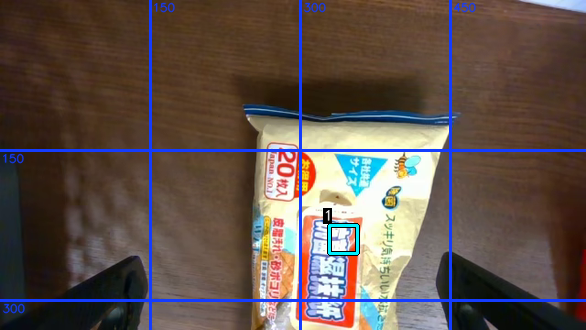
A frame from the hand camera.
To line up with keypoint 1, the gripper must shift right.
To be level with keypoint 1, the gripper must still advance 9.2 cm.
